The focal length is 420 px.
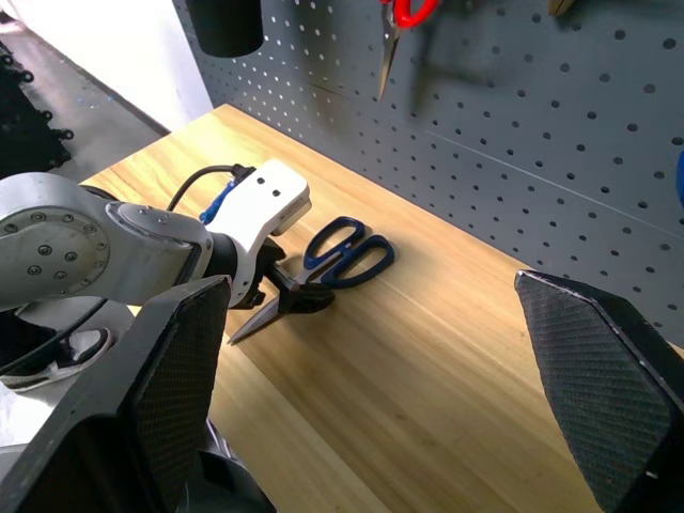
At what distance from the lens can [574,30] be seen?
0.252 m

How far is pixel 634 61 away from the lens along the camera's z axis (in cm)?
23.9

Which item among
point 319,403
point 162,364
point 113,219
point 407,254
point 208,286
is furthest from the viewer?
point 407,254

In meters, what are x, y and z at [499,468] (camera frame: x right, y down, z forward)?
(0.116, 0.151, 0.291)

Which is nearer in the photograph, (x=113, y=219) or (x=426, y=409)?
(x=113, y=219)

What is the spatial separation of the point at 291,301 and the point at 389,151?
210 mm

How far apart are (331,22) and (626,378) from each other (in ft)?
1.370

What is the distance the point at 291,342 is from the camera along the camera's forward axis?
1.255ft

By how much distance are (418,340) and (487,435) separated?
0.301ft

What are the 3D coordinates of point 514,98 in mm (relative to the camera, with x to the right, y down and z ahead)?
(135, -116, 311)

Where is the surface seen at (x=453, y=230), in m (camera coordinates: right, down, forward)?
(0.122, -0.024, 0.429)

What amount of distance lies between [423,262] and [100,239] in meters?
0.285

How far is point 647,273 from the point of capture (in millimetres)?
325

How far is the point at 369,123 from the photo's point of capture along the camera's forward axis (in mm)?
465

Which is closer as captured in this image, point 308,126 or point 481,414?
point 481,414

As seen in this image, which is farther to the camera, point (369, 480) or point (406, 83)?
point (406, 83)

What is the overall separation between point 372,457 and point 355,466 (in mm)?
14

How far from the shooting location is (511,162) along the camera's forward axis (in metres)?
0.356

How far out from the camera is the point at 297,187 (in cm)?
32.9

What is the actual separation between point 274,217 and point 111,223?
0.397 ft

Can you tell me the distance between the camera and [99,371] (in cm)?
6.4

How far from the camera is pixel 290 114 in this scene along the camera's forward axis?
58.7cm

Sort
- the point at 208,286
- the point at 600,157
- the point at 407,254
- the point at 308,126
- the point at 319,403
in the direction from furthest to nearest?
the point at 308,126, the point at 407,254, the point at 319,403, the point at 600,157, the point at 208,286
